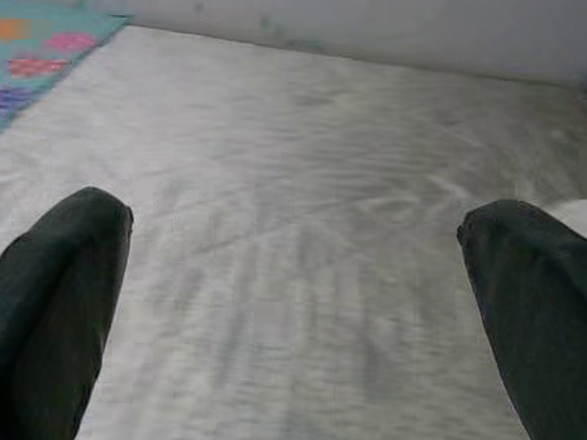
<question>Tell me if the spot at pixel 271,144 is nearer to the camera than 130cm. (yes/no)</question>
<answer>Yes</answer>
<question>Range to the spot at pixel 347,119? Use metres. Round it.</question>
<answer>Depth: 1.05m.</answer>
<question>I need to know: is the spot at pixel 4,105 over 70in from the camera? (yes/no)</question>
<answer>No</answer>
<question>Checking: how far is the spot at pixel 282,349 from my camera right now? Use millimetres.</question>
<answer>Looks like 570mm.</answer>
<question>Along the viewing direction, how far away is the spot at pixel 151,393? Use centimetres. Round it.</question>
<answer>50cm from the camera.</answer>
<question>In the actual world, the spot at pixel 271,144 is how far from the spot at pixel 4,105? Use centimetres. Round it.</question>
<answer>Straight line: 49cm.</answer>
